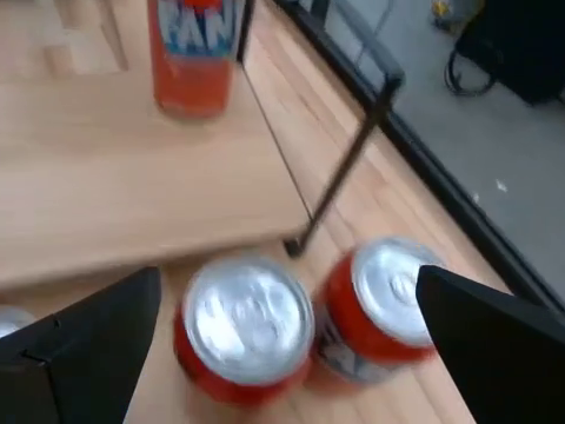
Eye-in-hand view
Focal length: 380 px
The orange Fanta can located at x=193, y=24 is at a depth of 24.4 cm.
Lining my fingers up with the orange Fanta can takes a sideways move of 5.2 cm to the left.
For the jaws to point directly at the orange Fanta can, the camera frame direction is up.
